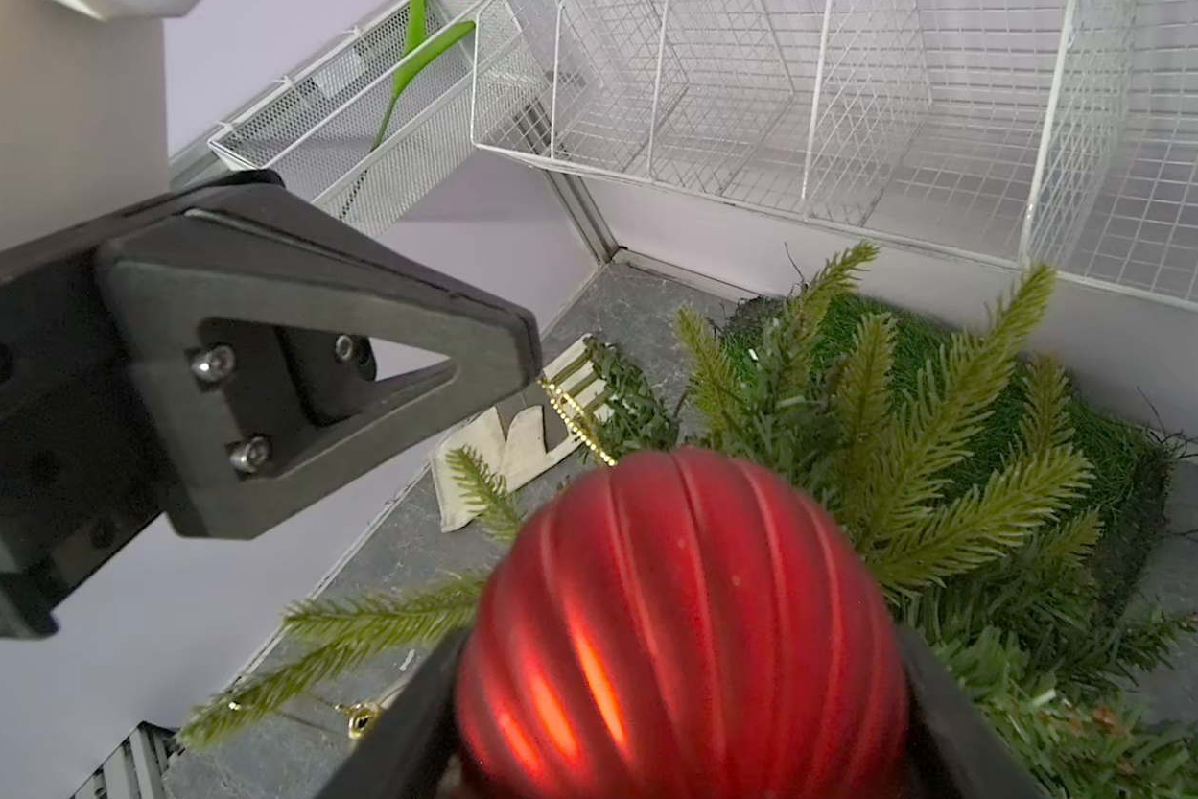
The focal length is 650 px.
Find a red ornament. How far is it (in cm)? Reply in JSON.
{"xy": [681, 696], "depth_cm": 6.4}
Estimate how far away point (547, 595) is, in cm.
7.0
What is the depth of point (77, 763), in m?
0.63
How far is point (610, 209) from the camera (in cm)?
86.3
